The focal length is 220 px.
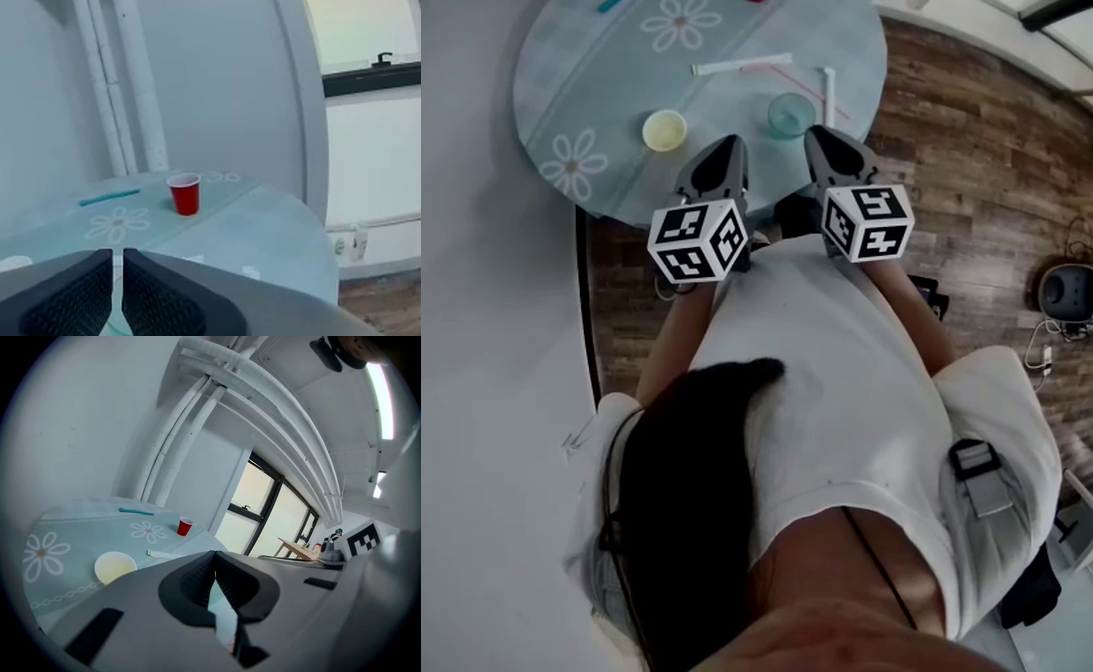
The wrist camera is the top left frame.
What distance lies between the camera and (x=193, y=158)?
39.50 inches

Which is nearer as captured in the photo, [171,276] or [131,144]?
[171,276]

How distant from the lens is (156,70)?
2.896ft

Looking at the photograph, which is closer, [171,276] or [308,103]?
[171,276]

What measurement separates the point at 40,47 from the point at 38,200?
29.17 inches

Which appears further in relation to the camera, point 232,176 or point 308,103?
point 308,103

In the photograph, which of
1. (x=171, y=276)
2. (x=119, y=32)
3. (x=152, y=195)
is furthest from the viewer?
(x=119, y=32)

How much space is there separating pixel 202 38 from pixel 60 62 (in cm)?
72.2

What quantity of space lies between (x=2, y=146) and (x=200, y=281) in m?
0.87

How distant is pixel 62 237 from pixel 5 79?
27.52 inches

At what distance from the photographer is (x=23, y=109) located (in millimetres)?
630

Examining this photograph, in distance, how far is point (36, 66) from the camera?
2.251 ft

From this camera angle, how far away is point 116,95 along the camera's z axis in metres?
0.75

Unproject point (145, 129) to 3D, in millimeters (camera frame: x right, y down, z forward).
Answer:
(-231, -142, 765)

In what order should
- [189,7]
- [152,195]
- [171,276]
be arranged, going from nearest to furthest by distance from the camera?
1. [171,276]
2. [152,195]
3. [189,7]

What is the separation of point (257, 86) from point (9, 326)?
3.100 feet

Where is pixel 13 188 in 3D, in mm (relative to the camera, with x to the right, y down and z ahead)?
(-719, 100, 588)

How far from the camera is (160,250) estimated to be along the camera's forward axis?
1.213 feet

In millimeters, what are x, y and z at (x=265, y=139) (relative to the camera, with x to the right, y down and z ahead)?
(228, -113, 940)

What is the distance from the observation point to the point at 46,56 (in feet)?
2.42

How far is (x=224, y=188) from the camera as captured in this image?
23.78 inches

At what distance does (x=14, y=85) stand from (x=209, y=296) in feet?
3.24

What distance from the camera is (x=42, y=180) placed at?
0.73 m
